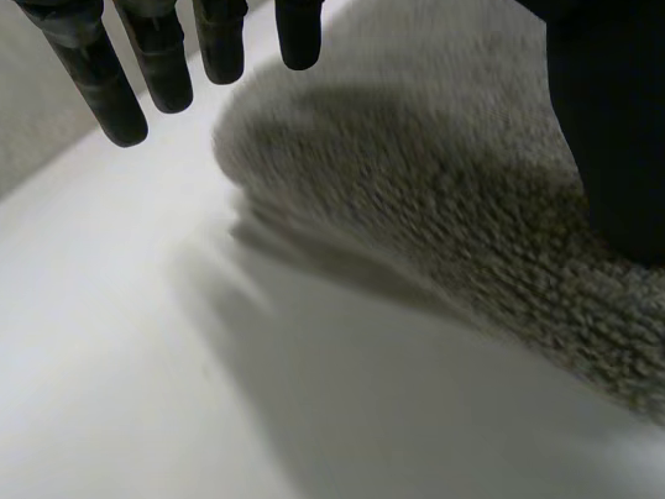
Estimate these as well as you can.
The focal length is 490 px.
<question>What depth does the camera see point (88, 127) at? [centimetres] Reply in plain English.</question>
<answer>The scene depth at point (88, 127) is 59.5 cm.</answer>
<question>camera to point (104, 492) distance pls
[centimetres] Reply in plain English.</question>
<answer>The scene depth at point (104, 492) is 16.9 cm.</answer>
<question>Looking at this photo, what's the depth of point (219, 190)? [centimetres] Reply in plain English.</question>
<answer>Point (219, 190) is at a depth of 29.5 cm.</answer>
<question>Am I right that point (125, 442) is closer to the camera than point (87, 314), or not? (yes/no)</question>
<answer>yes</answer>
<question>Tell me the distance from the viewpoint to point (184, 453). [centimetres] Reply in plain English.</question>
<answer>In this image, the depth of point (184, 453) is roughly 16.8 cm.</answer>
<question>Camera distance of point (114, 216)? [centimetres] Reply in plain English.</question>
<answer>The image puts point (114, 216) at a depth of 34.2 cm.</answer>
